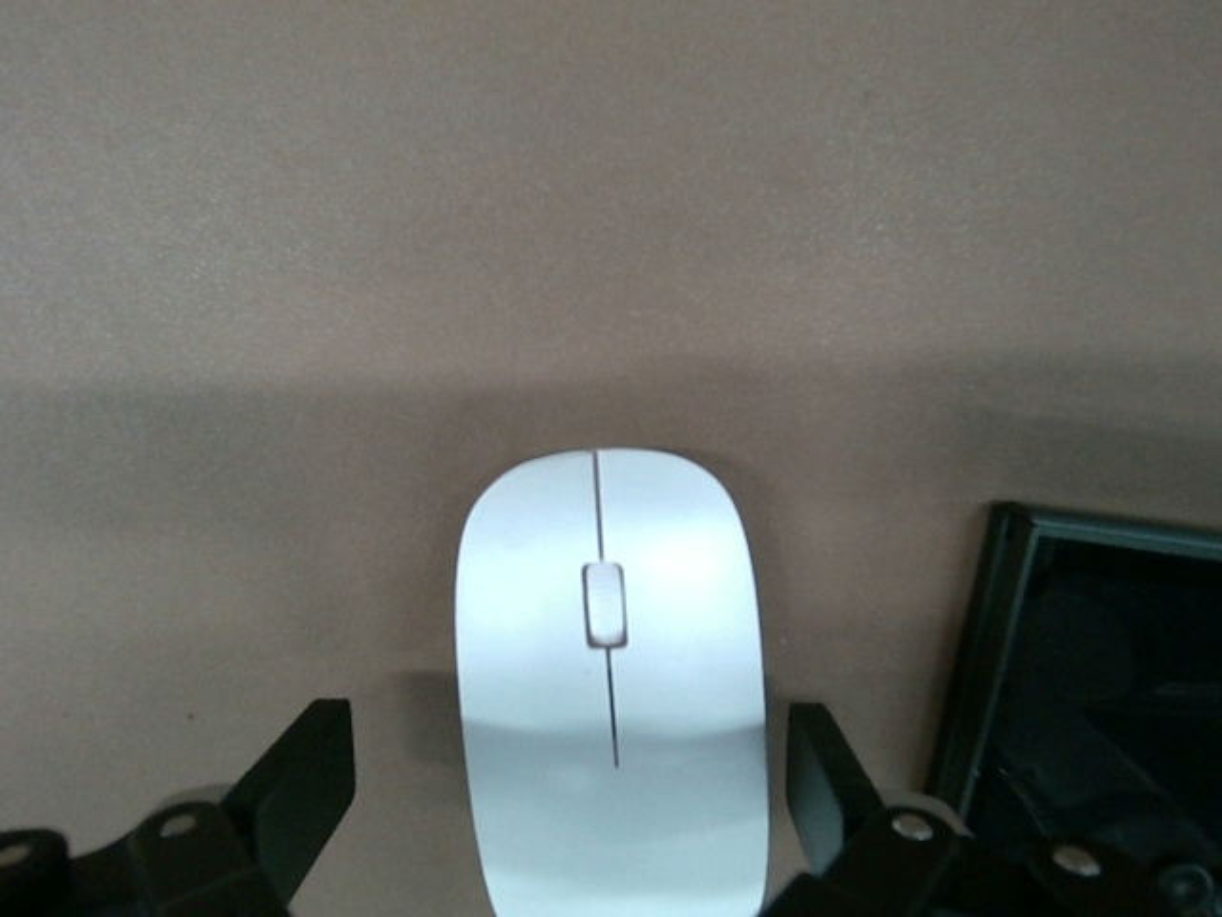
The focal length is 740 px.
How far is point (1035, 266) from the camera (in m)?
0.141
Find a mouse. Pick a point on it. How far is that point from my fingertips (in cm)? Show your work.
Where the fingertips would meet: pixel (570, 746), depth ~ 16.4 cm
Mouse: pixel (608, 650), depth ~ 12.8 cm
Forward = object depth - fingertip depth = 12.8 - 16.4 = -3.6 cm
Right of the fingertips ~ 0.9 cm
Down from the fingertips ~ -3.0 cm
Straight-line distance = sqrt(forward**2 + right**2 + down**2) = sqrt((-3.6)**2 + 0.9**2 + (-3.0)**2) = 4.8 cm
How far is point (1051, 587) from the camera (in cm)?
13.7
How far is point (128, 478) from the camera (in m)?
0.148
